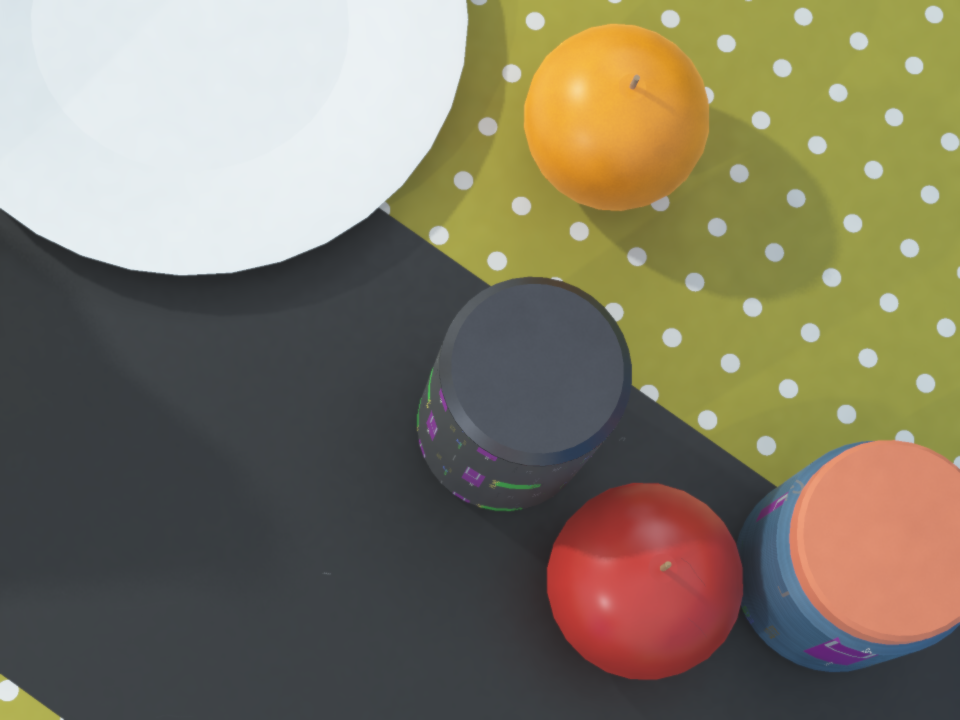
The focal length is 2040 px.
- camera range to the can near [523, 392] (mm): 769
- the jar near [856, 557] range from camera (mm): 781
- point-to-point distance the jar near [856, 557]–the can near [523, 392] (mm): 143
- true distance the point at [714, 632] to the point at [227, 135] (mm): 301
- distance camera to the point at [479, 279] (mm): 893
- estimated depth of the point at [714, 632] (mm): 808
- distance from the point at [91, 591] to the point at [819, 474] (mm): 301
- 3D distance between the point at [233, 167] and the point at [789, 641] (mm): 311
